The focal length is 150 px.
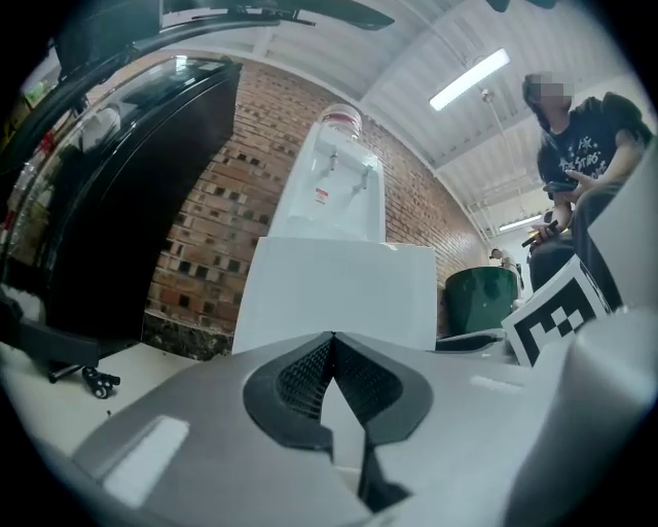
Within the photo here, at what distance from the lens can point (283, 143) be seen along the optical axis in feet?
2.550

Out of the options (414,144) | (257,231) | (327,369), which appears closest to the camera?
(327,369)

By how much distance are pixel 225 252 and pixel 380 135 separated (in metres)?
1.916

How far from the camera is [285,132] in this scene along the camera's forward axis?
802 mm

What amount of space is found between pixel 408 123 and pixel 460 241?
194.0 centimetres

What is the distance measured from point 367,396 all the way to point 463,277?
1.543 metres

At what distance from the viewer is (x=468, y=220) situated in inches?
107.26

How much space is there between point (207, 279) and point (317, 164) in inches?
21.91

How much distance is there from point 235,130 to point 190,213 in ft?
1.848

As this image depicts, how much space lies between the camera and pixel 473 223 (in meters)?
2.982

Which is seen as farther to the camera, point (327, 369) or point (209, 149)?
point (209, 149)

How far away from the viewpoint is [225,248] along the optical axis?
0.547 meters

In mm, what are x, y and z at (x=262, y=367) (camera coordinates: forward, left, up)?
(60, 32, -50)

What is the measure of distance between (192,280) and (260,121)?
0.977 m

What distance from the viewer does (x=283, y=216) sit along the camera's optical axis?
0.285 meters

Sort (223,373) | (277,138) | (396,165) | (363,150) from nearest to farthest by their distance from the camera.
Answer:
(223,373) → (363,150) → (277,138) → (396,165)

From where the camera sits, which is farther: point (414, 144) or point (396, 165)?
point (414, 144)

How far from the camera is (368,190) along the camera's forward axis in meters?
0.464

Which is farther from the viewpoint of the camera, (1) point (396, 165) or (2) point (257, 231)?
(1) point (396, 165)

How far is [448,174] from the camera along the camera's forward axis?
7.373ft

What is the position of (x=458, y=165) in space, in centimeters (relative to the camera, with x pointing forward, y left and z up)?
(201.9, -222.4, 166.5)

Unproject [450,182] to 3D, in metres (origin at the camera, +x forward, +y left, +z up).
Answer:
(2.403, -2.330, 1.507)

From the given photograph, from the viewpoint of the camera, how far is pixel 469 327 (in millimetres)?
1053
